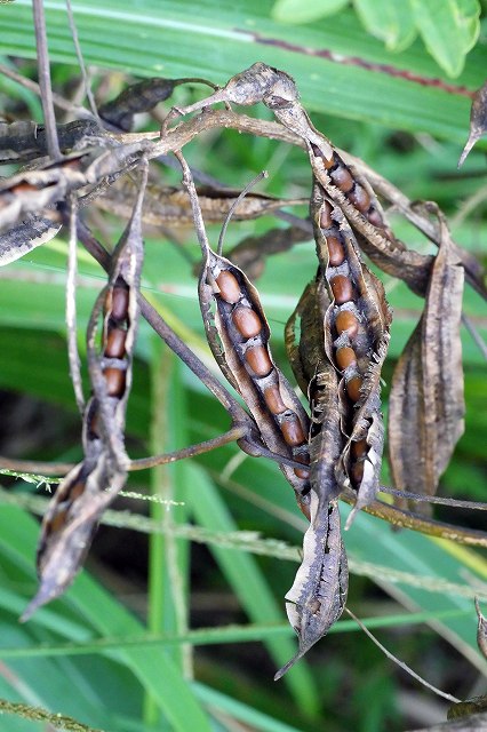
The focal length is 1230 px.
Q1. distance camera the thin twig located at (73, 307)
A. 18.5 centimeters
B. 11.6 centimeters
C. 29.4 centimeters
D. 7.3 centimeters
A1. A

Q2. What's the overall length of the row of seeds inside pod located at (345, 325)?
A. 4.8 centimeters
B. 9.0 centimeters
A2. A

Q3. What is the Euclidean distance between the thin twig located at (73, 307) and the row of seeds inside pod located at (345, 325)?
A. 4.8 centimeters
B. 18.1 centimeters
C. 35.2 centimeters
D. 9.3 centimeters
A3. A

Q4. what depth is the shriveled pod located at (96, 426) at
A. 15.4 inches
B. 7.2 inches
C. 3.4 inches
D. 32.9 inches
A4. B

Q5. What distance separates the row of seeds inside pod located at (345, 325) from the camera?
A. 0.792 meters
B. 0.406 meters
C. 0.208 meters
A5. C

